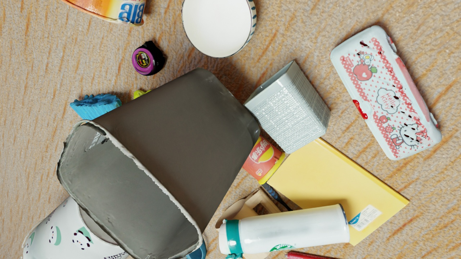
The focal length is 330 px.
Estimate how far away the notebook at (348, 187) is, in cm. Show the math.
Edge pixels: (287, 155), (382, 224)
Actual span ≈ 21.3 cm
Span in pixels = sqrt((382 - 287)^2 + (224 - 155)^2) = 117 px
Depth = focal length * actual span / span in pixels = 330 * 21.3 / 117 = 60.1 cm
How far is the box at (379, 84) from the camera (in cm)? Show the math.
Edge pixels: (353, 36), (417, 153)
Actual span ≈ 19.6 cm
Span in pixels = sqrt((417 - 353)^2 + (153 - 36)^2) = 133 px
Depth = focal length * actual span / span in pixels = 330 * 19.6 / 133 = 48.6 cm
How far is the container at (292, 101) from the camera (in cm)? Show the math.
Edge pixels: (267, 80), (313, 140)
Actual span ≈ 12.2 cm
Span in pixels = sqrt((313 - 267)^2 + (140 - 80)^2) = 76 px
Depth = focal length * actual span / span in pixels = 330 * 12.2 / 76 = 53.0 cm
